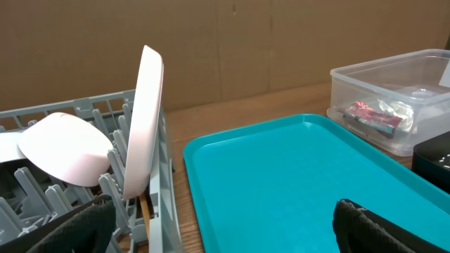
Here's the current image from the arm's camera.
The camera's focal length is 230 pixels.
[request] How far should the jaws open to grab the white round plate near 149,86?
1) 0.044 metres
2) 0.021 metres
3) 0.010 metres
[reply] 2
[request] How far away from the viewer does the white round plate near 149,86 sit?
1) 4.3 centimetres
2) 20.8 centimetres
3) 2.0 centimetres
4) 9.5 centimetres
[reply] 2
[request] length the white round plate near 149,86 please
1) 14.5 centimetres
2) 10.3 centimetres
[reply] 1
